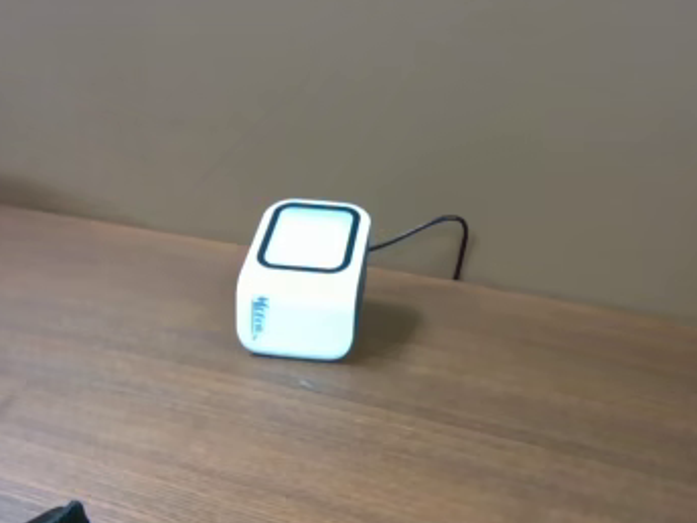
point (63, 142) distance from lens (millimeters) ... 761
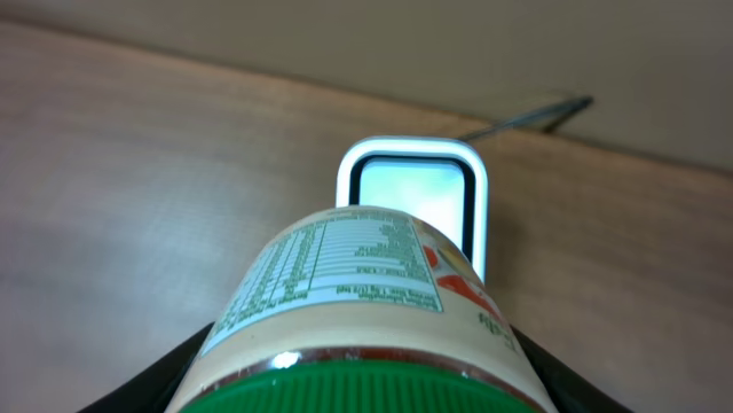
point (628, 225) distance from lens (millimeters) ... 289
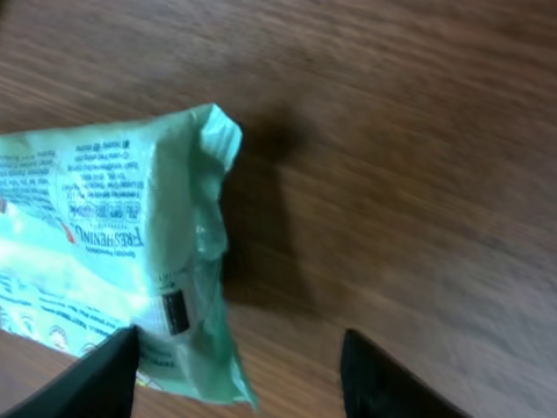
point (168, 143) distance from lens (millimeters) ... 72
